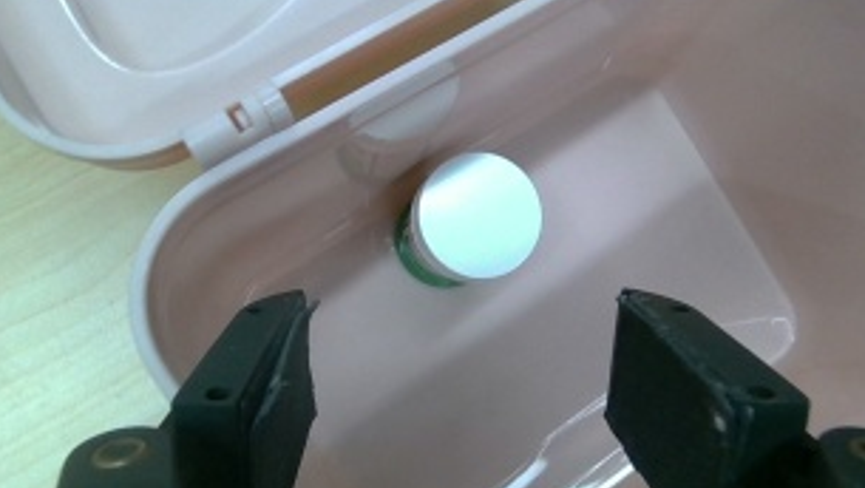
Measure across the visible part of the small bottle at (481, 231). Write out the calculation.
Real span ≈ 3.9 cm
Endpoints: (420, 189), (522, 260)
Span in pixels = √((522 - 420)² + (260 - 189)²) = 124 px
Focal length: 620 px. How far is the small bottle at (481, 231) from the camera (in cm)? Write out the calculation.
Depth = focal length × real span / span in pixels = 620 × 3.9 / 124 = 19.5 cm
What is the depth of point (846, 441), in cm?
6.7
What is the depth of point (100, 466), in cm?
6.4
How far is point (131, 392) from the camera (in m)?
0.226
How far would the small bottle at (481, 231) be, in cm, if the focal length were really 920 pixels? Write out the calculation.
Depth = focal length × real span / span in pixels = 920 × 3.9 / 124 = 28.9 cm
